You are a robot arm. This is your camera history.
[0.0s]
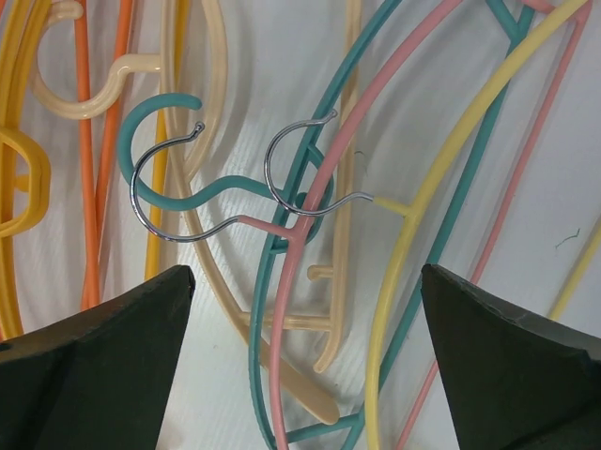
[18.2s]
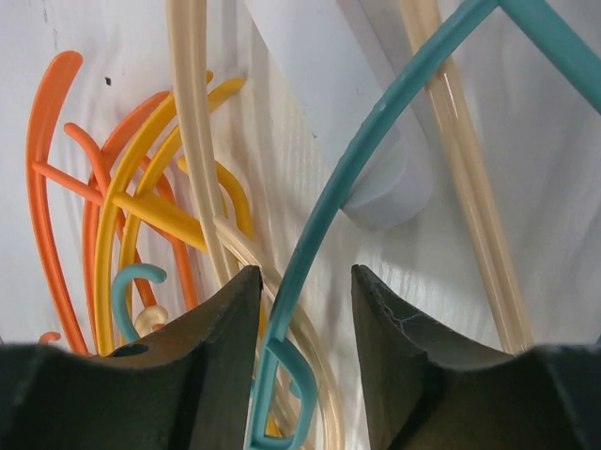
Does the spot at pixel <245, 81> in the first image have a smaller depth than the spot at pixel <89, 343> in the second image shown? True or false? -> true
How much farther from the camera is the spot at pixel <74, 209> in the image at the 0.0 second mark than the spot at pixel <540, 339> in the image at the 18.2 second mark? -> 14.6 cm
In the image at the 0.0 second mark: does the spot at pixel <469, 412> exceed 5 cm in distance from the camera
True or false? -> true
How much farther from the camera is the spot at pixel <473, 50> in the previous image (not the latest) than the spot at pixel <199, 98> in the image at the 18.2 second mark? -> 8.0 cm
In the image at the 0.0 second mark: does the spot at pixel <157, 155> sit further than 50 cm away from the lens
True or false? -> false
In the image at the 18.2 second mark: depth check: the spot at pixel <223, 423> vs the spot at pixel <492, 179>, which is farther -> the spot at pixel <492, 179>
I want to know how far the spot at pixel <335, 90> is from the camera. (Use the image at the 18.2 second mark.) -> ~12.9 cm
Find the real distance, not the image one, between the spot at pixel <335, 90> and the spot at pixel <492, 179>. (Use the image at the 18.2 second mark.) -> ~5.7 cm
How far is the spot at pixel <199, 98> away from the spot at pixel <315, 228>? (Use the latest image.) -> ~6.7 cm
